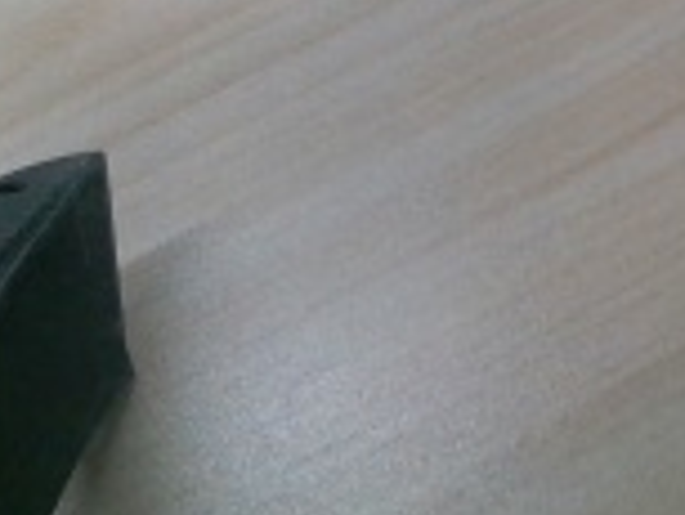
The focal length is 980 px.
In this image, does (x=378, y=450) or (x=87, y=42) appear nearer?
(x=378, y=450)

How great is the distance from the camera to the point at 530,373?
111 millimetres

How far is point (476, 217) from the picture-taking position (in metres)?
0.118

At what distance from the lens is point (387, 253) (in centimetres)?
11.7

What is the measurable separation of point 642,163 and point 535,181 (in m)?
0.014

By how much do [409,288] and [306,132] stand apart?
0.024 m

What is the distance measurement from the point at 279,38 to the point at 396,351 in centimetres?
4.5

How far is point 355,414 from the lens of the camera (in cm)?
11.0

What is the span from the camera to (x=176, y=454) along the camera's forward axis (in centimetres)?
11.0

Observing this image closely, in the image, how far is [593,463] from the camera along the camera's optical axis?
0.107 meters

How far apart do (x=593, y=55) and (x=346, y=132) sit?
35 mm

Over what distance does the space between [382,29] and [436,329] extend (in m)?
0.042

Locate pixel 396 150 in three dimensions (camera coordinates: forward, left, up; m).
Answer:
(0.122, -0.007, 0.014)

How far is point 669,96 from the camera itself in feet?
0.404

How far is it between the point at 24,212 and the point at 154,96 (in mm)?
49

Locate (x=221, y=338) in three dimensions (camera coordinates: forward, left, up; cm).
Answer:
(11.4, 1.4, -0.9)

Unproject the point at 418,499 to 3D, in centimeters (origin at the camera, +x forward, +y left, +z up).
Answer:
(10.7, -0.8, -2.5)

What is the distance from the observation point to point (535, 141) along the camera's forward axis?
4.79 inches

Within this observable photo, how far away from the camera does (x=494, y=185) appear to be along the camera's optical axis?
0.120 metres
